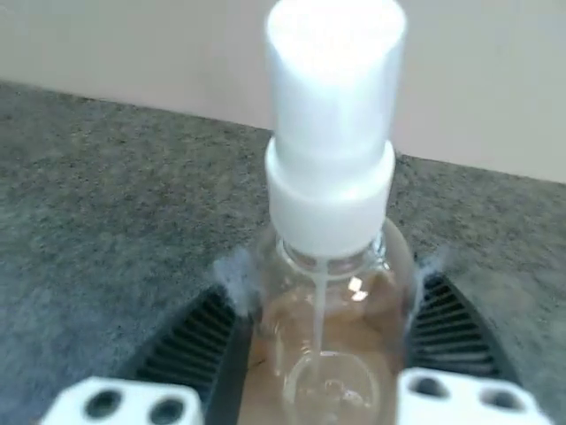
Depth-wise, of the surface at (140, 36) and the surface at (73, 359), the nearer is the surface at (73, 359).
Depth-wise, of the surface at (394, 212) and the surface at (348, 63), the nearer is the surface at (348, 63).
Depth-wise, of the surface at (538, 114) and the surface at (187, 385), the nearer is the surface at (187, 385).
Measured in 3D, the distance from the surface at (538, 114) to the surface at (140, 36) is two hundred fifty-eight millimetres.
